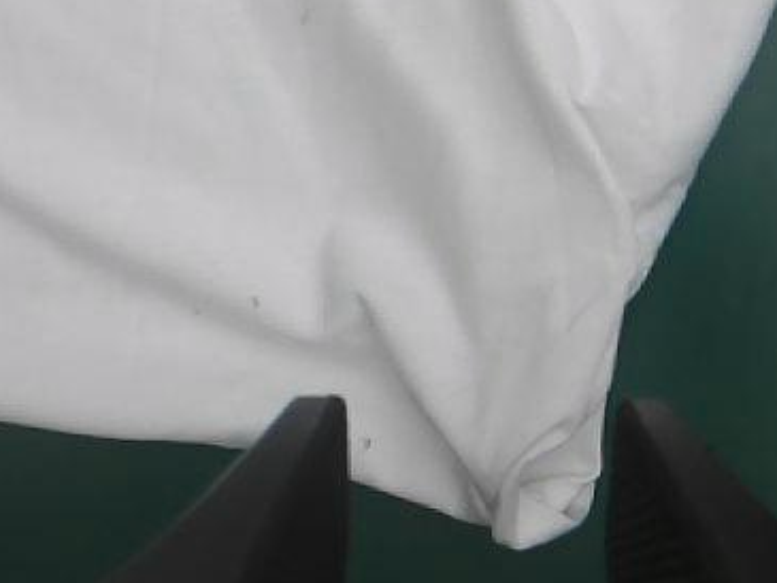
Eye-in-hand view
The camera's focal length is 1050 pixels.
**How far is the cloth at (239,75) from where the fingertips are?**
Roughly 0.189 m.

